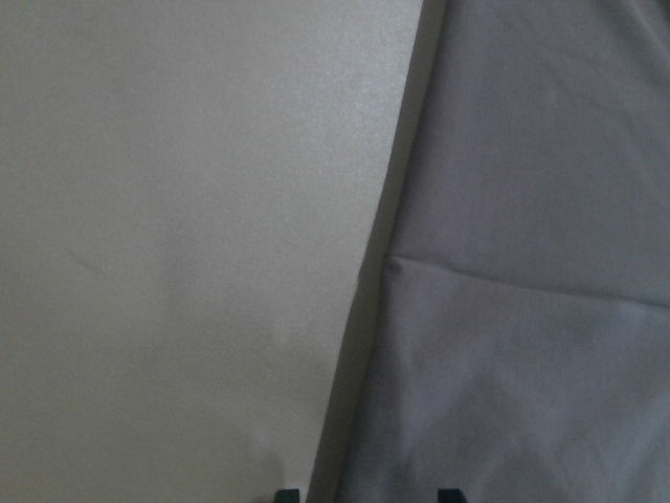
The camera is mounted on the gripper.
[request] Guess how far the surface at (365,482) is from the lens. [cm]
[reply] 17.0 centimetres.
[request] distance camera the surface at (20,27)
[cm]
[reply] 13.5 centimetres.
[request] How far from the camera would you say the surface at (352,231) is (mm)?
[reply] 177 millimetres.
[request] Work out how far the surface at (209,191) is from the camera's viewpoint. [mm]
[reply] 155 millimetres.
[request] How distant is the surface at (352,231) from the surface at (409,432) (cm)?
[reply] 7.7 centimetres.
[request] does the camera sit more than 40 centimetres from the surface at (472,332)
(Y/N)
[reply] N.
